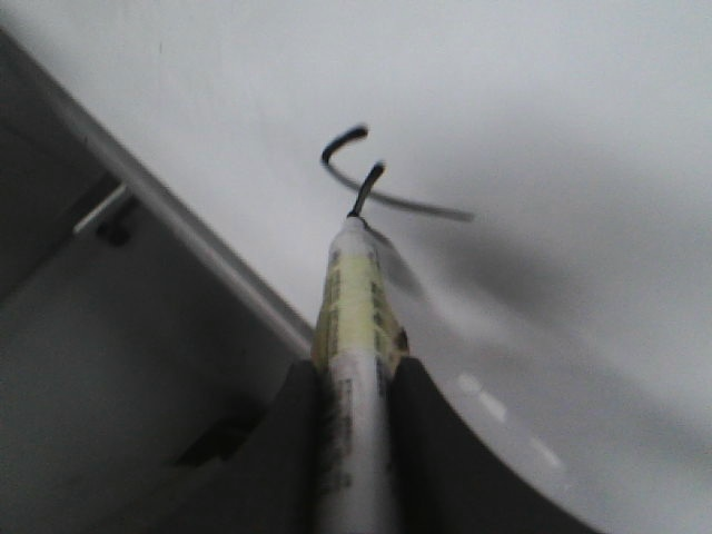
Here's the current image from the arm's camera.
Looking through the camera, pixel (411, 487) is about 8.4 centimeters away.
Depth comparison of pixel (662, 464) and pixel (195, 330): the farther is pixel (195, 330).
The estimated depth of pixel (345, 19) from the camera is 16.6 centimeters.
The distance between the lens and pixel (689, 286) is 12.5 centimeters.
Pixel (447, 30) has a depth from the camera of 14.5 centimeters.
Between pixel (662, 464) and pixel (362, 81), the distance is 13.7 centimeters.
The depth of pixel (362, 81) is 16.9 centimeters.
